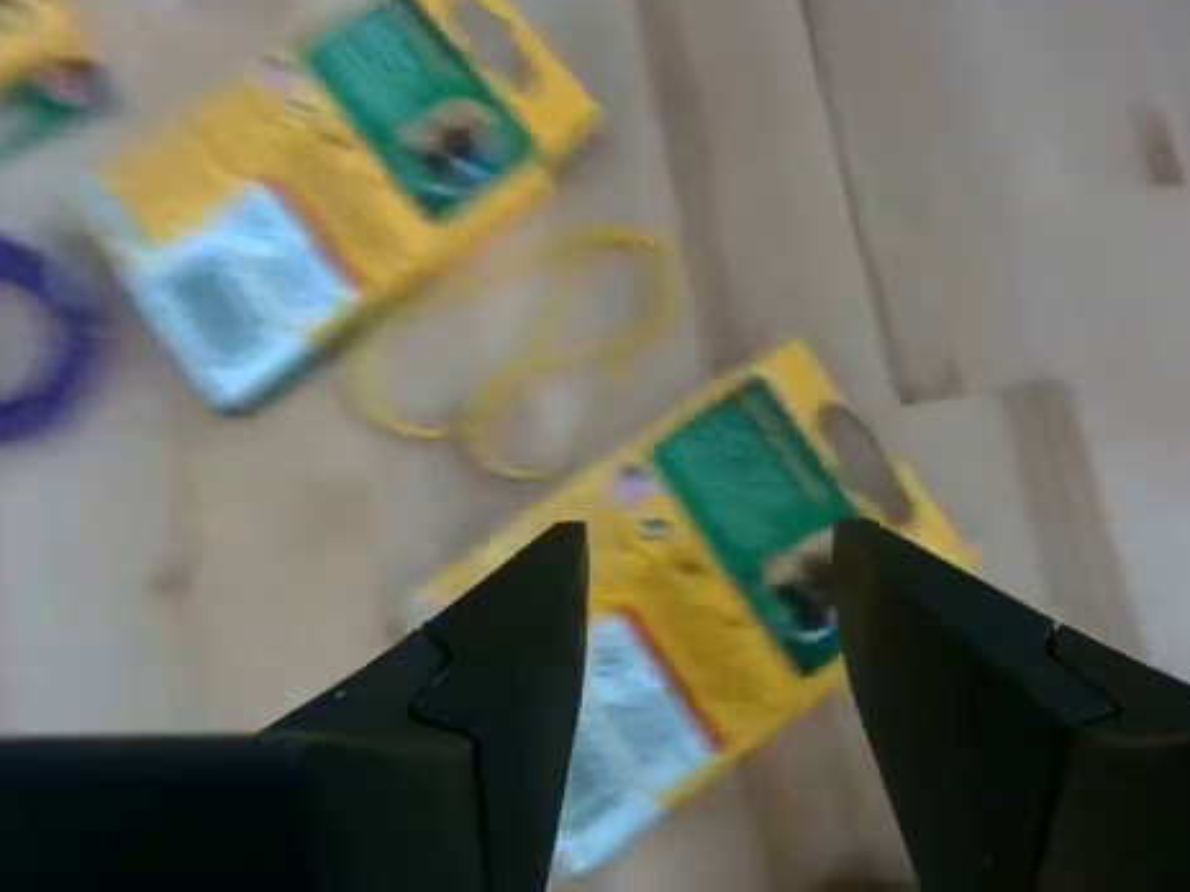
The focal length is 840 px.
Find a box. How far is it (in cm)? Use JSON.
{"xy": [332, 178], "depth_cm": 20.3}
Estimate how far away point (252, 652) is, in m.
0.19
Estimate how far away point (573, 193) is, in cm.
21.4
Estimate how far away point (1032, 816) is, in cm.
6.4
